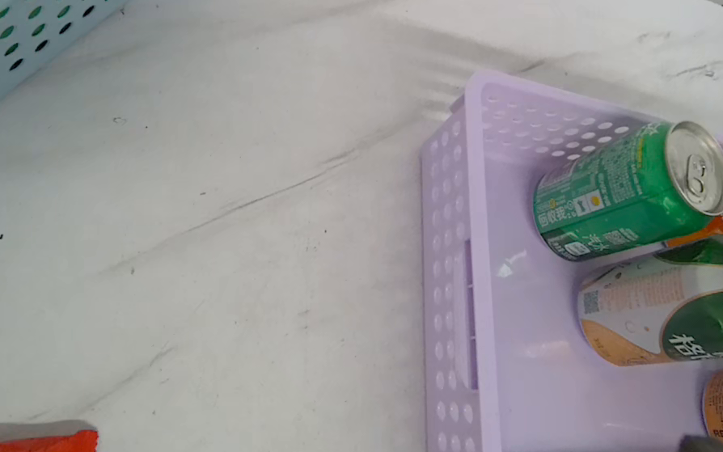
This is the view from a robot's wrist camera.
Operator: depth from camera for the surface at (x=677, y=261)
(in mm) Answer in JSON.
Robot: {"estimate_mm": 321}
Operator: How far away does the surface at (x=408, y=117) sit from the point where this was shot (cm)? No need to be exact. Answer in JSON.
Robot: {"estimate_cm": 37}
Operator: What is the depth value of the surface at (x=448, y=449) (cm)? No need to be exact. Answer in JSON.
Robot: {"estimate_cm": 30}
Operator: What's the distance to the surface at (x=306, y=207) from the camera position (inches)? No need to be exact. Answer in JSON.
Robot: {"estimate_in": 13}
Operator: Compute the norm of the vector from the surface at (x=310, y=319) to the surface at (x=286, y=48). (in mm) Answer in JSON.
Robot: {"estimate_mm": 162}
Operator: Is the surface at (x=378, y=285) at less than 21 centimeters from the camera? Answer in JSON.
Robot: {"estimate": false}
